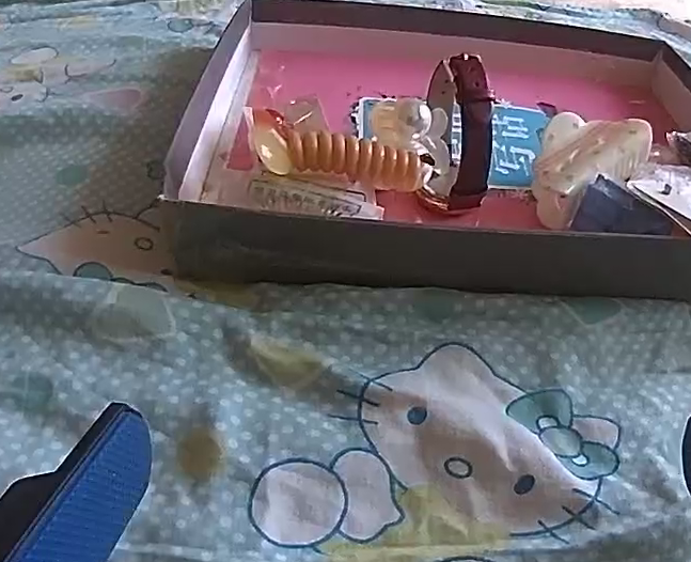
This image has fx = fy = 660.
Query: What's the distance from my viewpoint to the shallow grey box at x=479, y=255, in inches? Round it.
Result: 10 in
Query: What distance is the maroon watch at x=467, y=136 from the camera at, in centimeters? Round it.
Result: 27 cm
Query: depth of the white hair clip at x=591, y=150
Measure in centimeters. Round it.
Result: 30 cm
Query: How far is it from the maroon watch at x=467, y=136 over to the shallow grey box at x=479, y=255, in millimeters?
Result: 54 mm
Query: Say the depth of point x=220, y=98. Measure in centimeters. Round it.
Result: 35 cm
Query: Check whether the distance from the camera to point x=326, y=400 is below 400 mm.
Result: Yes
